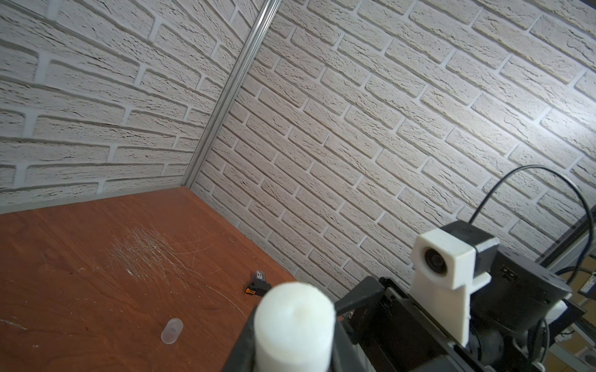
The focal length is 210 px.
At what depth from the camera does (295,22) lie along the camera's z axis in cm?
62.8

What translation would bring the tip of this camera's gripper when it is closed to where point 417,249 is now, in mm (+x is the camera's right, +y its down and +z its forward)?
(100, -10, 73)

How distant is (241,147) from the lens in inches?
28.87

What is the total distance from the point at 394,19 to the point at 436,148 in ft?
1.13

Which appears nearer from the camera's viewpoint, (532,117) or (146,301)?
(146,301)

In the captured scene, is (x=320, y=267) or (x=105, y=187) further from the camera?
(x=320, y=267)

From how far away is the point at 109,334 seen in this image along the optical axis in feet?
1.01

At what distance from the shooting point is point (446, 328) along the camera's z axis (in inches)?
6.52

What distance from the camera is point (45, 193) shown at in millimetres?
423

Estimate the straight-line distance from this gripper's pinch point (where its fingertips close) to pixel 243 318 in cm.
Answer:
42.8

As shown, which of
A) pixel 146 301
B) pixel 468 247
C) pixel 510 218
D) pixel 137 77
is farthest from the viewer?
pixel 510 218

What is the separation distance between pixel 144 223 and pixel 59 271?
7.17 inches

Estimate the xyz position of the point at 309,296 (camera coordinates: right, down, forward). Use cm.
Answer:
(0.5, 3.1, 6.7)

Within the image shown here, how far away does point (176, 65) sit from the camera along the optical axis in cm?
51.1

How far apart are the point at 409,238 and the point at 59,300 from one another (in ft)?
2.54

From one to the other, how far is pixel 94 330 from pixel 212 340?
0.17 metres

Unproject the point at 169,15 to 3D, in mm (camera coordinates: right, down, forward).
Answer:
(-255, -347, 436)

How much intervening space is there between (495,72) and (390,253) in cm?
51.6

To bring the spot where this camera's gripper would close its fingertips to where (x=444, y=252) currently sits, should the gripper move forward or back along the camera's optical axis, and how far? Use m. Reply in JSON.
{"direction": "forward", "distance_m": 0.049}

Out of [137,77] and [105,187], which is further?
[105,187]

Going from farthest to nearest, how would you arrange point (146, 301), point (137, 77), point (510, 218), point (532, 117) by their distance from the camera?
point (510, 218)
point (532, 117)
point (137, 77)
point (146, 301)

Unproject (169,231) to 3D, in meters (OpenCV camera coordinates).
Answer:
(-0.313, 0.089, 0.533)

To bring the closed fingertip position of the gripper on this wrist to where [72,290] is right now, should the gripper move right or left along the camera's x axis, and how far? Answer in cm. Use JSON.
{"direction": "left", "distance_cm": 34.0}

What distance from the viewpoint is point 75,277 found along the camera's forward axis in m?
0.34

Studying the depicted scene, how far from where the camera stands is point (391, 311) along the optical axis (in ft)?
0.63

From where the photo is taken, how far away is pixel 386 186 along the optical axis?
24.80 inches

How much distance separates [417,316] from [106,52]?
597mm
